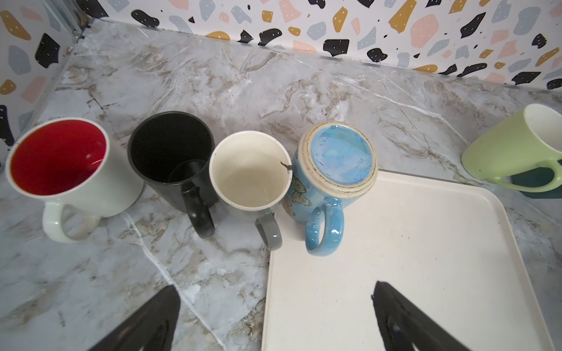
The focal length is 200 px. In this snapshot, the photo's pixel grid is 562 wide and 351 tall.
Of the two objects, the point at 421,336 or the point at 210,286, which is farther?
the point at 210,286

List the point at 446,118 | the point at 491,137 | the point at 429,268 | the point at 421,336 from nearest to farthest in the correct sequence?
the point at 421,336, the point at 429,268, the point at 491,137, the point at 446,118

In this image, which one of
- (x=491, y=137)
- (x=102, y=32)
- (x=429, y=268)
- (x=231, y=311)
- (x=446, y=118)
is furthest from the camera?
(x=446, y=118)

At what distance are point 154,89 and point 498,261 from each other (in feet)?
1.983

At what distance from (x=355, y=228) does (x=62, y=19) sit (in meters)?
0.608

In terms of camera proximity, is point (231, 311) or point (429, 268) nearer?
point (231, 311)

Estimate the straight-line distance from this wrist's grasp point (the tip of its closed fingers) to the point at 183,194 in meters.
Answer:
0.144

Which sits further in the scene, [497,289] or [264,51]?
[264,51]

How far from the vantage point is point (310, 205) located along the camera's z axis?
214 millimetres

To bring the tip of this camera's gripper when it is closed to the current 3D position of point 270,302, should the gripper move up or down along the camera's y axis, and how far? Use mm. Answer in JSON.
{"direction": "down", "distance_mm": 84}

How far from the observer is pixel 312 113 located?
360 mm

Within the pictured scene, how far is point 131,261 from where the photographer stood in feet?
0.779

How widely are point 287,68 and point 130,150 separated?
31.7 cm

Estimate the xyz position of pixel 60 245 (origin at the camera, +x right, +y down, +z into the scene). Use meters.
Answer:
(-0.259, 0.069, 0.234)

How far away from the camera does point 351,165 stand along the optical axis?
189 mm

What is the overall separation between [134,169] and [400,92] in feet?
1.585

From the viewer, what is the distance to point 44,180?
0.694ft

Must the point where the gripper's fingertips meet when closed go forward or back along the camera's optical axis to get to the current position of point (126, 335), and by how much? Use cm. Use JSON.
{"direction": "back", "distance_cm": 3.1}

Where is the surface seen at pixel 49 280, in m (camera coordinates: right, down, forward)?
(-0.256, 0.102, 0.220)

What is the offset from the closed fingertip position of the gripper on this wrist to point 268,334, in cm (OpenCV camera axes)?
(-1.1, 11.2, 13.0)

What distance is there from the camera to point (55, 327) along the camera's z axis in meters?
0.206

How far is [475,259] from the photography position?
0.971 ft

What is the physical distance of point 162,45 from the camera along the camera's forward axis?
1.212 ft

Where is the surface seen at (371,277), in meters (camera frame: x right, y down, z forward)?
(0.126, 0.119, 0.265)

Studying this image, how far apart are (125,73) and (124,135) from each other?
11.9 centimetres

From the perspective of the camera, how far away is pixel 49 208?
188 millimetres

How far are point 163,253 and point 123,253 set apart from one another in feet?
0.152
